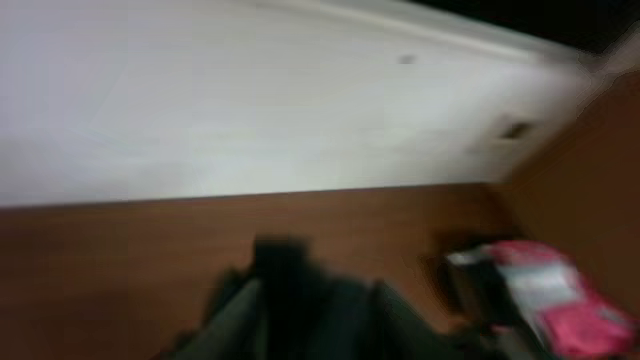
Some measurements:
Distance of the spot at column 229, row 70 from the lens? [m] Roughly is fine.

0.41 m

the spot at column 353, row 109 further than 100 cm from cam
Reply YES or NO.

NO

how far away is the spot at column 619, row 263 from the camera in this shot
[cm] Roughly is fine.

74 cm

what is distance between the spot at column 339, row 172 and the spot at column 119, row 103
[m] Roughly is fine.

0.41 m

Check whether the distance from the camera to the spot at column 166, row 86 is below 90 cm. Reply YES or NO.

YES

